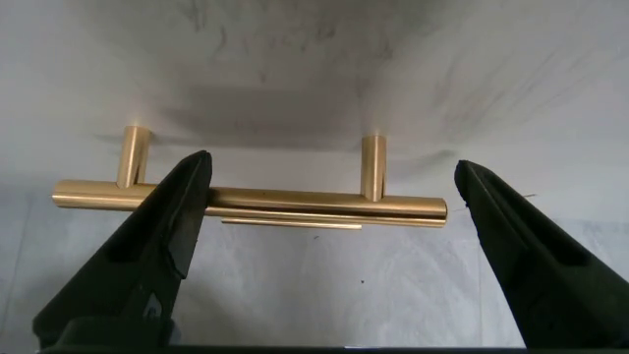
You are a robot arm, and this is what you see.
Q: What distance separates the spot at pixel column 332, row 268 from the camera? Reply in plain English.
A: The depth of the spot at pixel column 332, row 268 is 20 in.
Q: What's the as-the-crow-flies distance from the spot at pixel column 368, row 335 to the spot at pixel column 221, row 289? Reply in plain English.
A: Taking depth into account, the spot at pixel column 368, row 335 and the spot at pixel column 221, row 289 are 9 in apart.
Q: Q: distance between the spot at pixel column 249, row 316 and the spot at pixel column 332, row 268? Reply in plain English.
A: In the real scene, the spot at pixel column 249, row 316 and the spot at pixel column 332, row 268 are separated by 6 in, point to point.
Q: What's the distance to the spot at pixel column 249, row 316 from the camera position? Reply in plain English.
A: The z-distance from the camera to the spot at pixel column 249, row 316 is 20 in.
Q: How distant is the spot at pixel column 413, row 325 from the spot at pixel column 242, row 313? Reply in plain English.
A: distance from the spot at pixel column 242, row 313 to the spot at pixel column 413, row 325 is roughly 10 in
